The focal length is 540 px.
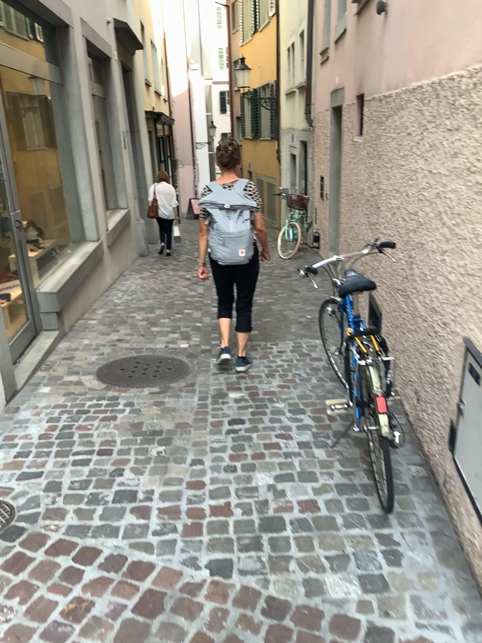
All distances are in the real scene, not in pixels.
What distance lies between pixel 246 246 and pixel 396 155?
42.8 inches

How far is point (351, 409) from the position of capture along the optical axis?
2.40 metres

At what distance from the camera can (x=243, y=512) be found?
2232 millimetres

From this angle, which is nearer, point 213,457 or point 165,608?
point 165,608

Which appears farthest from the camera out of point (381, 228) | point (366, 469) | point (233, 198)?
point (381, 228)

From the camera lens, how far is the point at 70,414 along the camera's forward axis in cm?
312

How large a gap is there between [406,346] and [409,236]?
1.97 feet

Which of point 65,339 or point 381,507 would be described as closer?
point 381,507

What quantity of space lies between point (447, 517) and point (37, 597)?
157 cm

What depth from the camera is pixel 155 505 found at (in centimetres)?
228

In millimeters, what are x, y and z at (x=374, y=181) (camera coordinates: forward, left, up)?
(4016, -1004, 999)

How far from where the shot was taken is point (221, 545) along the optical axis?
2.04 m

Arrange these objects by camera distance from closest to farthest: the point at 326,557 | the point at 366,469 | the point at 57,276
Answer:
1. the point at 326,557
2. the point at 366,469
3. the point at 57,276

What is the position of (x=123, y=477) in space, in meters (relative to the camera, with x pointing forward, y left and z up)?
(2.47, 0.54, -0.75)

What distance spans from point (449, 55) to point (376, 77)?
5.90 feet

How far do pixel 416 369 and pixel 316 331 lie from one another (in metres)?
1.94

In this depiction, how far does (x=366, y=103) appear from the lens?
416cm

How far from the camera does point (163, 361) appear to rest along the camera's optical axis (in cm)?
402

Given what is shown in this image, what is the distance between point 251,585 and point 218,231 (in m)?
2.21

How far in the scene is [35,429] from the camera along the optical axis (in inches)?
116

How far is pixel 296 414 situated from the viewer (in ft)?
10.3

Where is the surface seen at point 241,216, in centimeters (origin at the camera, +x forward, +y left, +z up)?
(352, -1, 65)

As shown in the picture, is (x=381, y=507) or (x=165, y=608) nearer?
(x=165, y=608)
